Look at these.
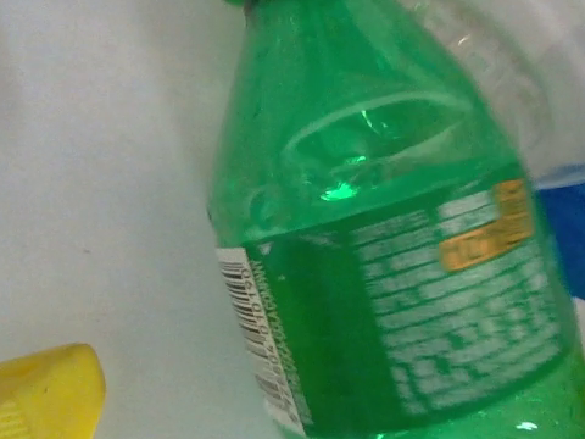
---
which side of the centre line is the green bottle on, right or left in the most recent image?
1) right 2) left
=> 1
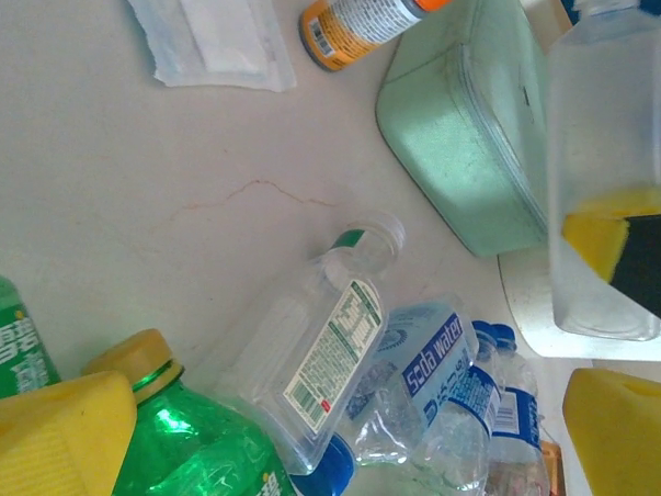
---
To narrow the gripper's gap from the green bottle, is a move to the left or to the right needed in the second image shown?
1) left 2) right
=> 1
